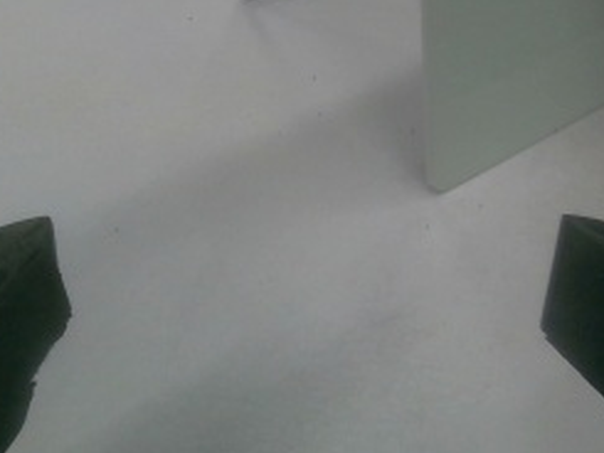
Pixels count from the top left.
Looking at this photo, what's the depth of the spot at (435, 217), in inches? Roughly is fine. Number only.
7

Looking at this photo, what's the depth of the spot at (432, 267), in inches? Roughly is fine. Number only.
7

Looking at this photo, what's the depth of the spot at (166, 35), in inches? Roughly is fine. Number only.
9

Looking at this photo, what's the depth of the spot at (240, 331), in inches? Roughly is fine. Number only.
6

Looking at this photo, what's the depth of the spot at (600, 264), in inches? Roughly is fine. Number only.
3

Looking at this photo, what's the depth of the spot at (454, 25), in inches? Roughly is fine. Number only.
6

